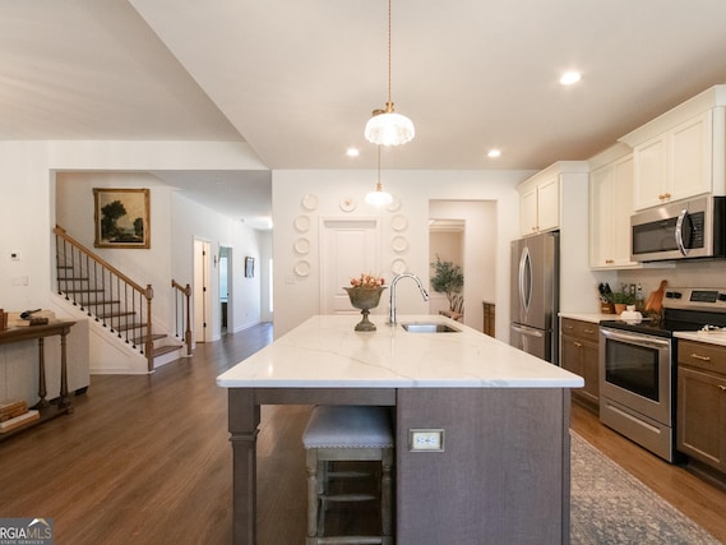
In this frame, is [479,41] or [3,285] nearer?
[479,41]

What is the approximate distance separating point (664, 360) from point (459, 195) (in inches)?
115

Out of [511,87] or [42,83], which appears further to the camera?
[42,83]

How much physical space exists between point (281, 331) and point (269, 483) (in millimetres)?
2708

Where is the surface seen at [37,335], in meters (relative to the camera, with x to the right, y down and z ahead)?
(-2.68, 0.52, 3.23)

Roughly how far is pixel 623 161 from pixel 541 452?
308 centimetres

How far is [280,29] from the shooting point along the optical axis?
6.75ft

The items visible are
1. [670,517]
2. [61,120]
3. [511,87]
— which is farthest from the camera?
[61,120]

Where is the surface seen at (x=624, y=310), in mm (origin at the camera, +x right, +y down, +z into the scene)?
(2431, 356, 3357)

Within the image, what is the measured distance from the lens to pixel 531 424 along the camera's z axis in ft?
4.02

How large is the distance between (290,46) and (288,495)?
2.54 metres

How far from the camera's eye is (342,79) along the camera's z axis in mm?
2576

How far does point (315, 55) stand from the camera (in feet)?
7.52

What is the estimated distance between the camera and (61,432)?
10.1 ft

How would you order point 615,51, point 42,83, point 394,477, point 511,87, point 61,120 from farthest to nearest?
point 61,120 → point 42,83 → point 511,87 → point 615,51 → point 394,477

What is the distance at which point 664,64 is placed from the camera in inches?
90.1

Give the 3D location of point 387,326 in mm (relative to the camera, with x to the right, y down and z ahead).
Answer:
(179, 384, 2670)

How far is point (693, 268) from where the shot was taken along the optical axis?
9.20ft

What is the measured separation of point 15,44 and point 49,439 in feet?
9.15

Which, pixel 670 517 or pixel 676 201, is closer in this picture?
pixel 670 517

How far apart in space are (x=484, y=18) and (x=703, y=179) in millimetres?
1772

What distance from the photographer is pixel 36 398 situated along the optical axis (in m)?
3.46

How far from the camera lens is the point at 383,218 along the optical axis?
472 cm
